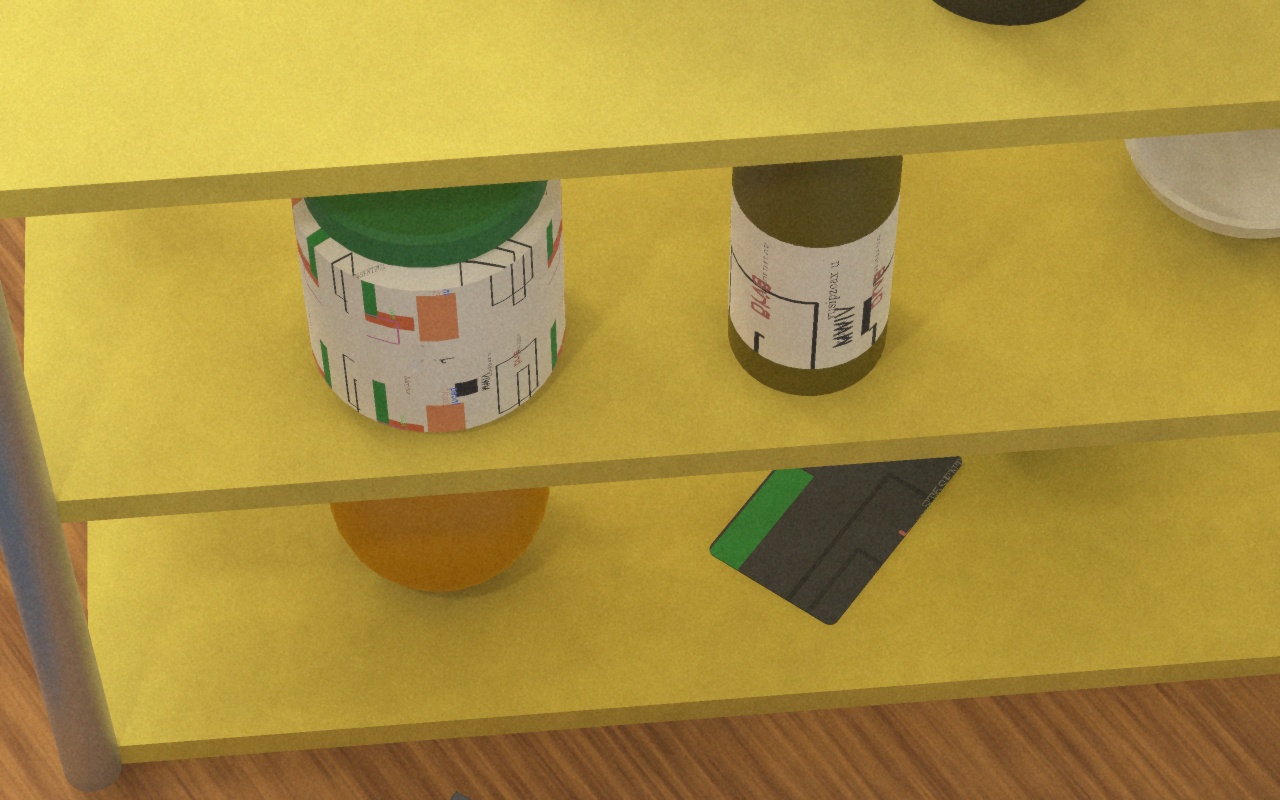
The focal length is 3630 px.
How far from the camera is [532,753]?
1258mm

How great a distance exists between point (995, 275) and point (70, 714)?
0.338m

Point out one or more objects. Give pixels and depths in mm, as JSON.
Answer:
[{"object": "bottle", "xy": [812, 270], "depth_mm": 1082}]

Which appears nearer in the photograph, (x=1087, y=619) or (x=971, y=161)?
(x=971, y=161)

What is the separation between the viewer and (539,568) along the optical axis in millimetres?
1285

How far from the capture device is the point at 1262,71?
1.009 m

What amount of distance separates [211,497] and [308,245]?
3.78 inches

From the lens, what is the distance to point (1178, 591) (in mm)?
1279

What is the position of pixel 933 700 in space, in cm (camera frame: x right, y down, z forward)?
(10.2, 10.5, 126.9)

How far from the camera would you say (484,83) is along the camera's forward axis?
1.008m

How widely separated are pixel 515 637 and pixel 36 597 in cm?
19.5

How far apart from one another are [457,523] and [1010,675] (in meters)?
0.200

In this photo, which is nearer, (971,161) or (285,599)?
(971,161)

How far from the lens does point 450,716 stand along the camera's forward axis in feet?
4.107

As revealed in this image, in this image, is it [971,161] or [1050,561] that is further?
[1050,561]

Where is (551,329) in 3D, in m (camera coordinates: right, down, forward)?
(-0.027, -0.022, 1.117)

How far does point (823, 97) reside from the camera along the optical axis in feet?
3.295

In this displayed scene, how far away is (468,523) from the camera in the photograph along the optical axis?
1230 millimetres
